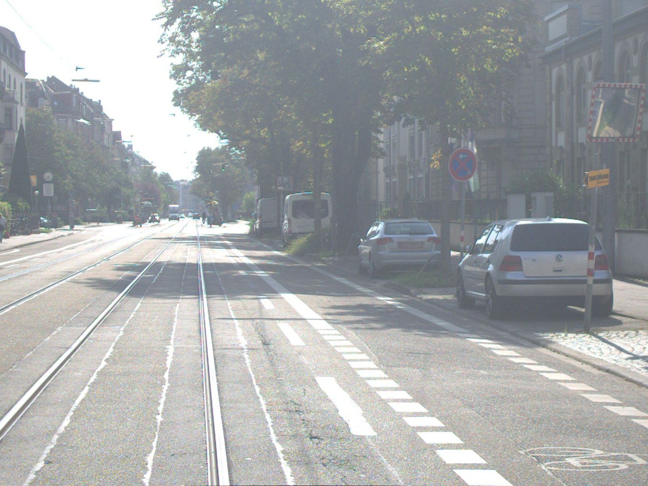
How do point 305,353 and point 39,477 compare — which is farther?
point 305,353

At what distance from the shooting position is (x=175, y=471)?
8020mm

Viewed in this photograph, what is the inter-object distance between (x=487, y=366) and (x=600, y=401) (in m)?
2.32

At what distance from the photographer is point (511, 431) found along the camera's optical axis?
9.78 meters

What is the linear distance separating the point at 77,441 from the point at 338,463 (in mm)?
1687

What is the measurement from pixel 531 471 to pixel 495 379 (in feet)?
14.1

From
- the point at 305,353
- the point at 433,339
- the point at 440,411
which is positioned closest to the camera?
the point at 440,411

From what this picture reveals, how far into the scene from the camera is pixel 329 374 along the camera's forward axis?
12831mm

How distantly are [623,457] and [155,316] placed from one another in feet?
36.1

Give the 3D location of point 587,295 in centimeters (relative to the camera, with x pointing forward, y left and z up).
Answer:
(1896, -358, -70)

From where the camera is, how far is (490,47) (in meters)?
26.3

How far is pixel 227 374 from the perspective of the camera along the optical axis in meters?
12.6

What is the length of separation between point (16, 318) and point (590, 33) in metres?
41.0

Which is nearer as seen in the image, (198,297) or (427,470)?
(427,470)

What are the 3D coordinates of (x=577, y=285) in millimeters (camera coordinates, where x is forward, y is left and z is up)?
(19038, -3463, -580)

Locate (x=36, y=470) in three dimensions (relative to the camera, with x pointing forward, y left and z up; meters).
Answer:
(7.94, 1.65, -1.30)

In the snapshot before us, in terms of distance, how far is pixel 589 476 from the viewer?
8.15 metres

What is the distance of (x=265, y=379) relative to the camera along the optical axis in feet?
40.3

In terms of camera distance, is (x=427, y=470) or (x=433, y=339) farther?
(x=433, y=339)

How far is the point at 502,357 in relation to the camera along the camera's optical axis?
48.0 ft

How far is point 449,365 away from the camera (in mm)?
13643

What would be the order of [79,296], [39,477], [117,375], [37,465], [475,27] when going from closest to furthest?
[39,477], [37,465], [117,375], [79,296], [475,27]

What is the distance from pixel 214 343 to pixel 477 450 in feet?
22.8
